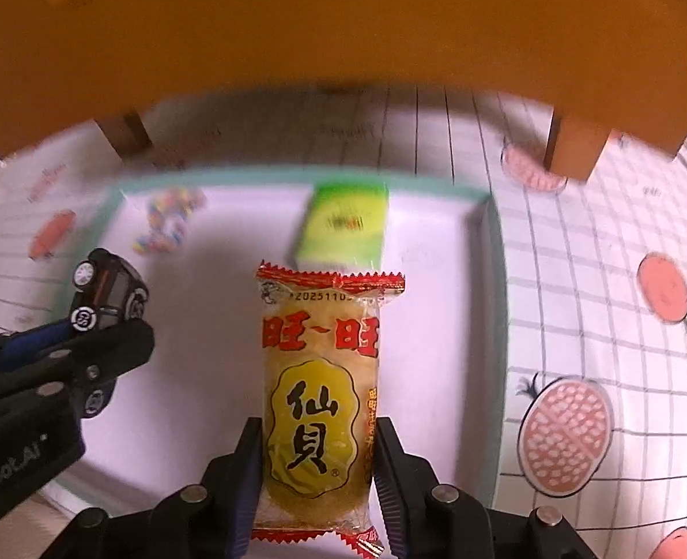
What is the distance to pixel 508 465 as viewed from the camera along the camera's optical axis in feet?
0.499

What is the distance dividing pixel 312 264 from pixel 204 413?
10.4 centimetres

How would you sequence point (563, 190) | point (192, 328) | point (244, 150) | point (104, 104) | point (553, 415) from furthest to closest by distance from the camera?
point (244, 150) → point (563, 190) → point (192, 328) → point (553, 415) → point (104, 104)

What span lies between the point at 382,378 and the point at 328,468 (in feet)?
0.309

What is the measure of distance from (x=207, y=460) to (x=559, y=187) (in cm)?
32.2

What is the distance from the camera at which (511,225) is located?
0.758 feet

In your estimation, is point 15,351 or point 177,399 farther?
point 177,399

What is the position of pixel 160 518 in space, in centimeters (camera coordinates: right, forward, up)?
(-3.8, 5.4, -4.9)

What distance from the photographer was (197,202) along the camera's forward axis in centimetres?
25.0

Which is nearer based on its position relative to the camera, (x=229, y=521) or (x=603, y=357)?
(x=229, y=521)

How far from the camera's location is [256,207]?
0.252 m

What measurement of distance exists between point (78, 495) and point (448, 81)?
0.884 feet

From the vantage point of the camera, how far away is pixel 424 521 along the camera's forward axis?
0.064 meters

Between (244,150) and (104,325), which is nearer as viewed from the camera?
(104,325)

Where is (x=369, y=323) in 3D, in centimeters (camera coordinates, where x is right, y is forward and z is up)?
(0.8, 11.4, -1.4)

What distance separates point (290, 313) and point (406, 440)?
99mm

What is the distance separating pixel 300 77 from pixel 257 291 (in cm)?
13.6

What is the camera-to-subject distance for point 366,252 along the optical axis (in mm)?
196

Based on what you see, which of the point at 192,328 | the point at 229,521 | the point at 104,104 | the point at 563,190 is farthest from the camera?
the point at 563,190

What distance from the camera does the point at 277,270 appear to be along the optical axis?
122 mm

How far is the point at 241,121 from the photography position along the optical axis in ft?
1.072

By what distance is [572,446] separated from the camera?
15.2 centimetres

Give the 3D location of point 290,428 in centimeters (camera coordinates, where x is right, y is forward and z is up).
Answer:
(-1.5, 9.5, -4.3)
